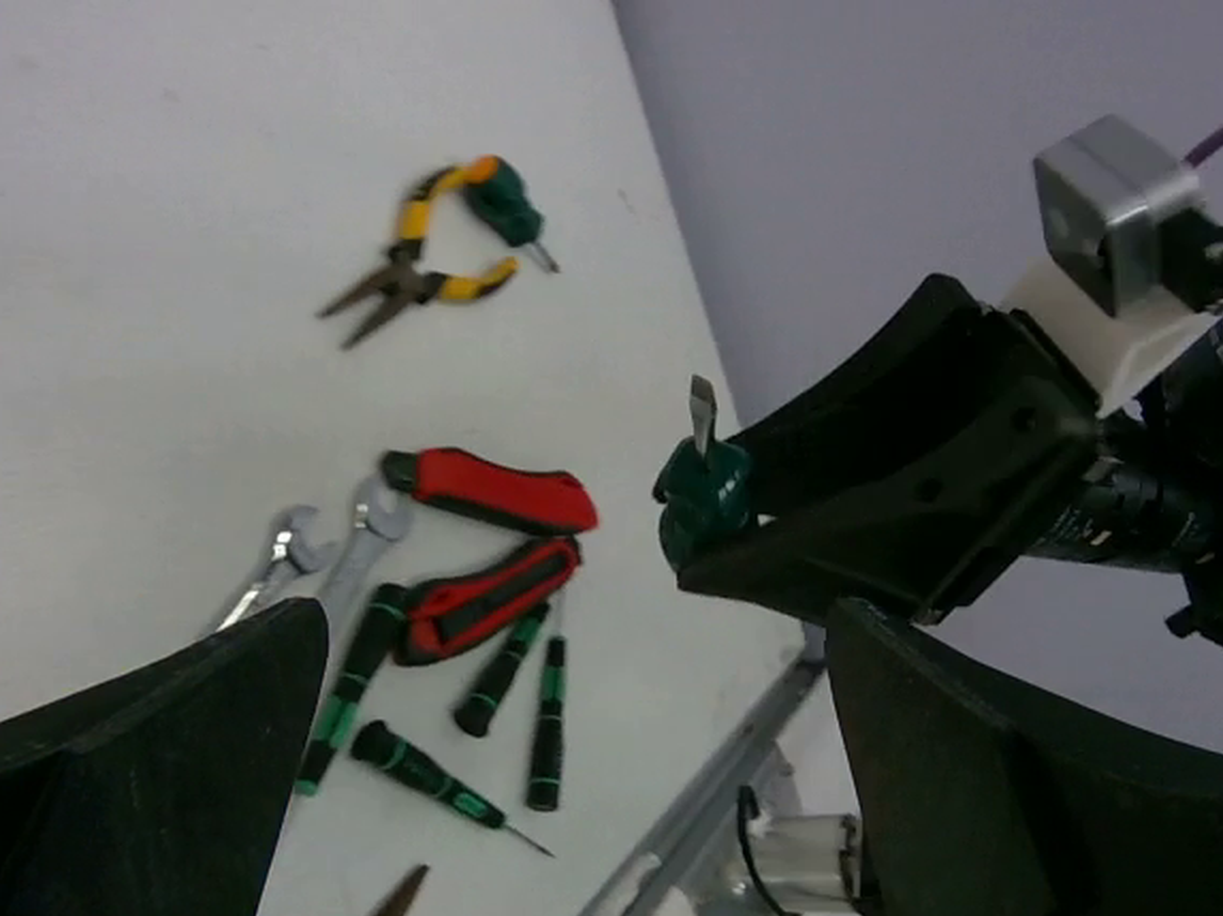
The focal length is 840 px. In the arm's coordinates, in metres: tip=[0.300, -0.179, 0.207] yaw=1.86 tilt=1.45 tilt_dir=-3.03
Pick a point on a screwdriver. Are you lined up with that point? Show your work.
Screwdriver: pixel (389, 752)
Where the gripper would land if it went straight down: (36, 753)
Error right in the image ≈ 0.131 m
Error up in the image ≈ 0.022 m
Image right, in the arm's axes = (cos(yaw), sin(yaw)) = (cos(1.86), sin(1.86)) = (-0.285, 0.958)
Image up, in the arm's axes = (-sin(yaw), cos(yaw)) = (-0.958, -0.285)
Move = error right × image right + error up × image up = 0.131 × (-0.285, 0.958) + 0.022 × (-0.958, -0.285) = (-0.058, 0.119) m
Goal = tip + move = (0.300, -0.179) + (-0.058, 0.119) = (0.242, -0.060) m
Length of the move = √((-0.058)² + 0.119²) = 0.132 m
Lined up (within 0.02 m)? 0.132 ≥ 0.02, so no
